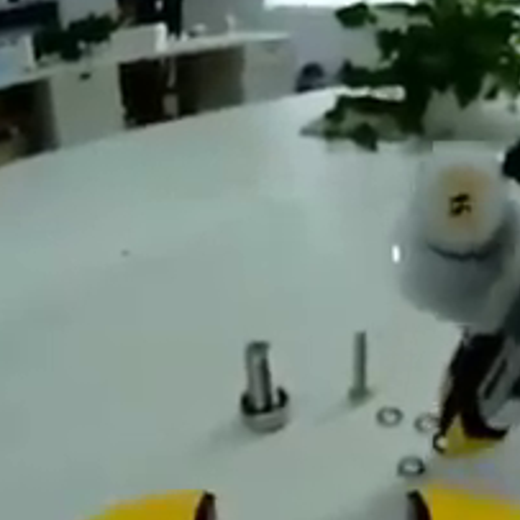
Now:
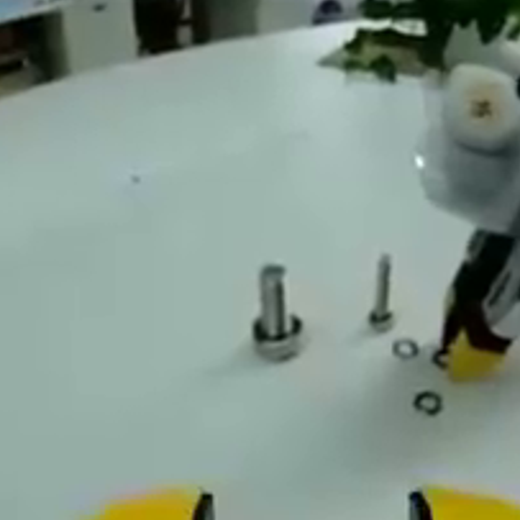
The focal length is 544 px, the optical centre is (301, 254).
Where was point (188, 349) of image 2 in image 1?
[178, 421]
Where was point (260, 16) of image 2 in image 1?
[243, 83]
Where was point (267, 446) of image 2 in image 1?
[257, 513]
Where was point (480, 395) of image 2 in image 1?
[463, 456]
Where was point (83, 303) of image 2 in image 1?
[75, 377]
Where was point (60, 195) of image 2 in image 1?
[50, 270]
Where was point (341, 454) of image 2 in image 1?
[330, 519]
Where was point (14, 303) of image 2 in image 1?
[8, 376]
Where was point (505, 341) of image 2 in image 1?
moved
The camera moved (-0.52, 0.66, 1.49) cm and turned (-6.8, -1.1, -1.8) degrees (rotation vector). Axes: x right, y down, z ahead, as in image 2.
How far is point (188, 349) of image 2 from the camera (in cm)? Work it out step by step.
In image 1: (178, 421)
Lens distortion: too large to triangulate
Estimated depth ≈ 38.7 cm
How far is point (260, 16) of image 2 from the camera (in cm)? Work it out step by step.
In image 1: (243, 83)
Lens distortion: too large to triangulate
Estimated depth ≈ 309.4 cm
